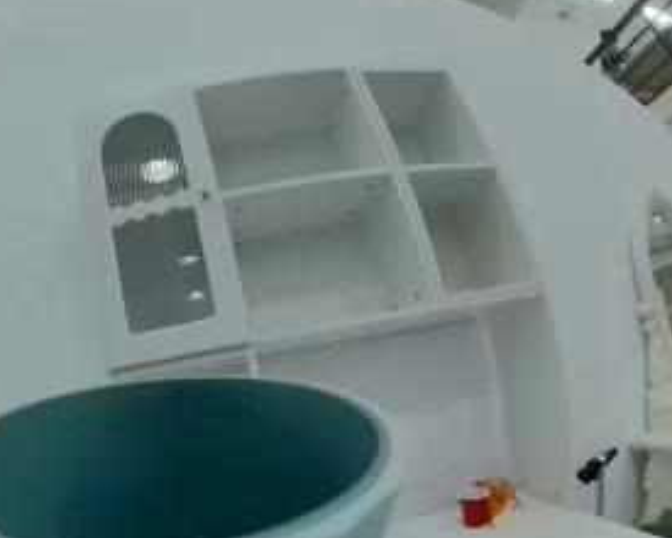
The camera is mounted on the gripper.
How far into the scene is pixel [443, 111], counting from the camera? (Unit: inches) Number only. 44.4
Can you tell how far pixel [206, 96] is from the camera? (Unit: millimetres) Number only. 907
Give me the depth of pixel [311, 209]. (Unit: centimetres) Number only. 97.6
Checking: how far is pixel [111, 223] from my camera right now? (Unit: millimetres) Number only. 699
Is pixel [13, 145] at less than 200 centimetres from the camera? Yes
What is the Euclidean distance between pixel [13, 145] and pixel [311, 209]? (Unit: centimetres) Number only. 101.5
